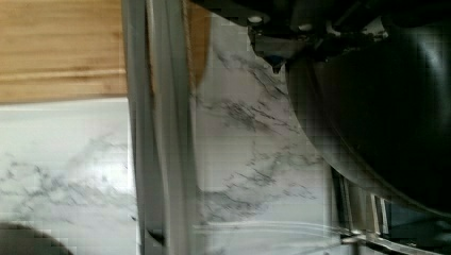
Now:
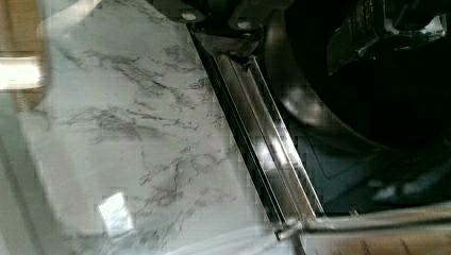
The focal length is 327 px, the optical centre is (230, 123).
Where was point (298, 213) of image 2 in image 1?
[365, 227]
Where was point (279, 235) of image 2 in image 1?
[343, 239]
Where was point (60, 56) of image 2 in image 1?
[214, 56]
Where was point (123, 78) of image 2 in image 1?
[254, 81]
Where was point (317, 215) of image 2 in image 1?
[381, 234]
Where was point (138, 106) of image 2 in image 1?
[259, 105]
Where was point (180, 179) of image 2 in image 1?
[276, 169]
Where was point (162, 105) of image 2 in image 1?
[277, 108]
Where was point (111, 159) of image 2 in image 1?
[231, 141]
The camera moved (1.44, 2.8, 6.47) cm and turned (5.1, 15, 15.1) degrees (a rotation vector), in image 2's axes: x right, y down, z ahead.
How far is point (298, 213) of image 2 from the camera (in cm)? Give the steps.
Match in image 1: (365, 227)
Lens distortion: small
Corrected for the turn = (365, 227) rotated by (-5.1, -15, -15.1) degrees = (300, 224)
Shift in y = 224 - 213 = 11 px
Pixels from centre = 224 - 123 = 101 px
Depth = (focal length × move down - pixels from centre × move ahead) / shift = (327 × 2.8 - 101 × 6.47) / 11 = (915.6 - 653.47) / 11 = 262.13 / 11 = 23.8 cm
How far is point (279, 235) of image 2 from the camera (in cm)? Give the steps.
Match in image 1: (343, 239)
Lens distortion: small
Corrected for the turn = (343, 239) rotated by (-5.1, -15, -15.1) degrees = (285, 242)
Shift in y = 242 - 235 = 7 px, too small to triangulate
Estimated depth ≈ 23.5 cm
